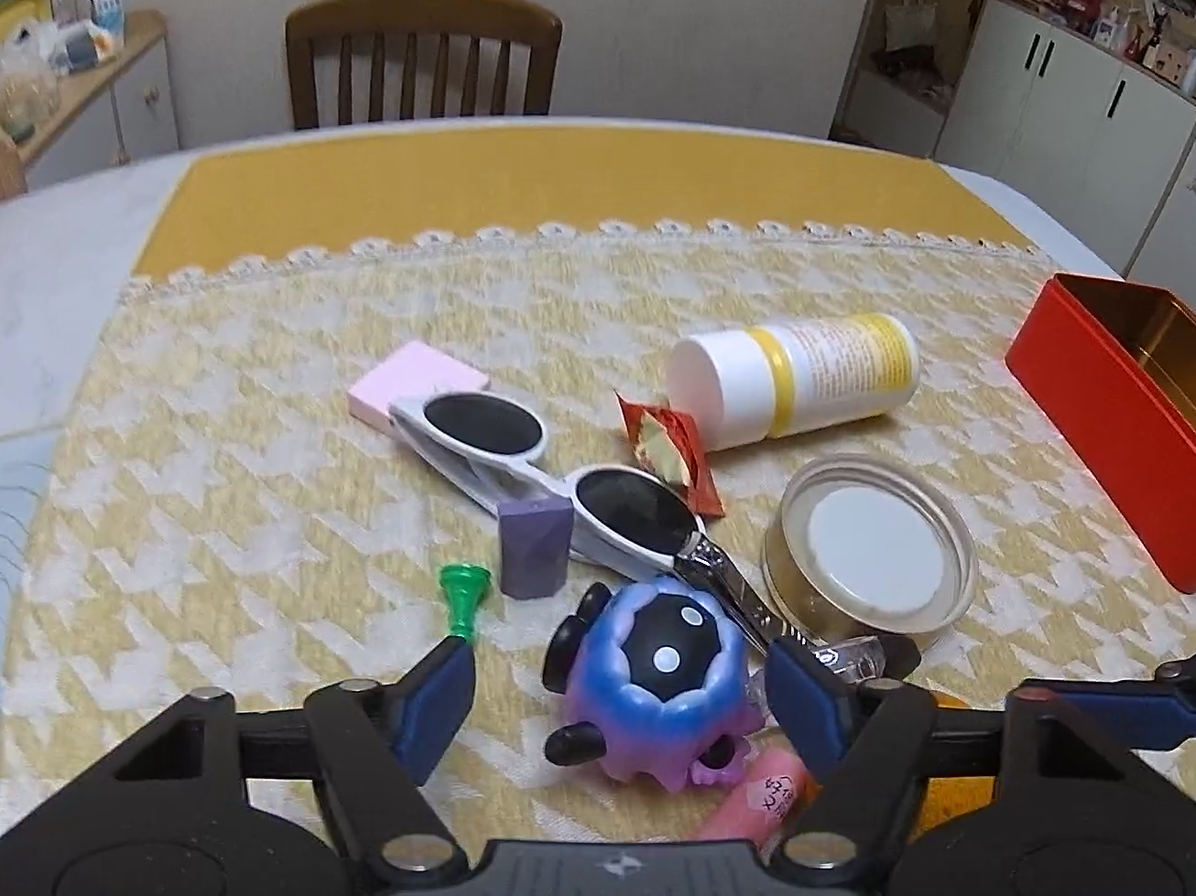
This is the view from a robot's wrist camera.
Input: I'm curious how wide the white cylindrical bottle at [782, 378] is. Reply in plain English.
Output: Looks like 43 millimeters.
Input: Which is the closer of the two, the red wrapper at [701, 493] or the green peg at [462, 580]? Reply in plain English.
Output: That would be the green peg.
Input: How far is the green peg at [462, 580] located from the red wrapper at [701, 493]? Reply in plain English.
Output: My estimate is 86 millimeters.
